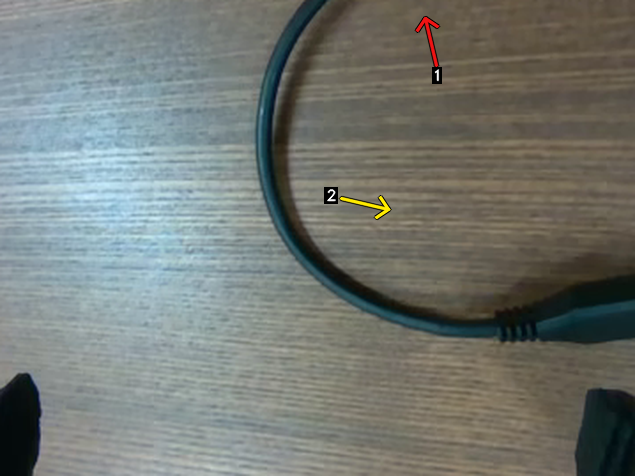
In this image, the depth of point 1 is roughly 0.179 m.
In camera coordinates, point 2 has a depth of 0.186 m.
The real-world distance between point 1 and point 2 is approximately 0.062 m.
